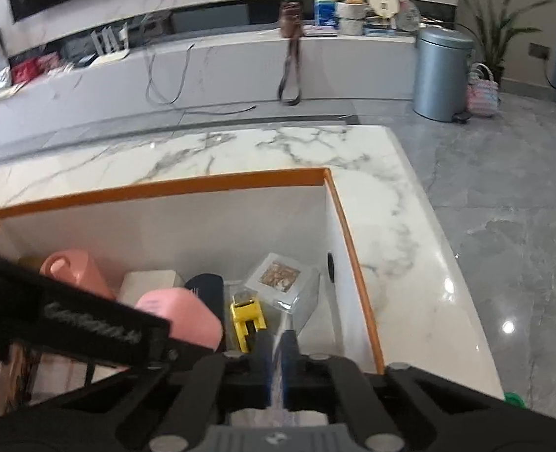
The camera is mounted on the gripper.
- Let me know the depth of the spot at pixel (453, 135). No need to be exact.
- 141 centimeters, roughly.
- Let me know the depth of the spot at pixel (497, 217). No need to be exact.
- 101 centimeters, roughly.
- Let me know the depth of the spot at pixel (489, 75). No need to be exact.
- 146 centimeters, roughly.
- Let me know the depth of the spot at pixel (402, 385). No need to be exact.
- 8 centimeters, roughly.
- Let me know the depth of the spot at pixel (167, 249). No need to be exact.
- 30 centimeters, roughly.
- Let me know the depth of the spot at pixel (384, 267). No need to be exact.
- 34 centimeters, roughly.
